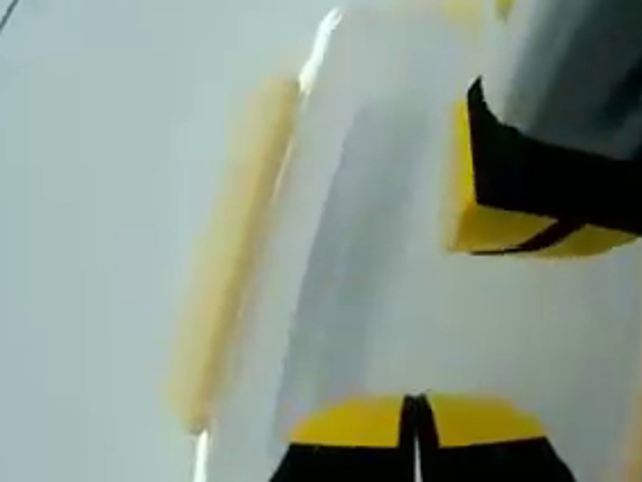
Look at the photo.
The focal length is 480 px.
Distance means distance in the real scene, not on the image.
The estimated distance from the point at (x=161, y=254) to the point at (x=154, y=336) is 4.1 centimeters.
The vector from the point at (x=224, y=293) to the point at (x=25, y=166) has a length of 16.2 centimeters.
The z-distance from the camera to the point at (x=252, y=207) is 23.0 centimeters.
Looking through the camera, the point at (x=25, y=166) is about 26.1 centimeters away.
